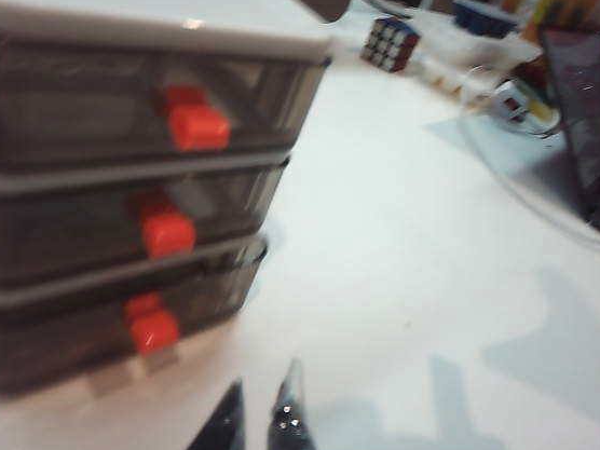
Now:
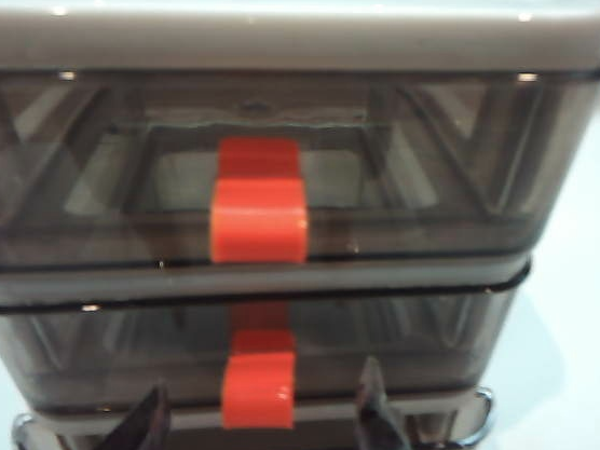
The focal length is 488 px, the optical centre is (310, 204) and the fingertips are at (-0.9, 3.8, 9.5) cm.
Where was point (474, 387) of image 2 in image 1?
[257, 232]
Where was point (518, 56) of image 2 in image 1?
[293, 53]
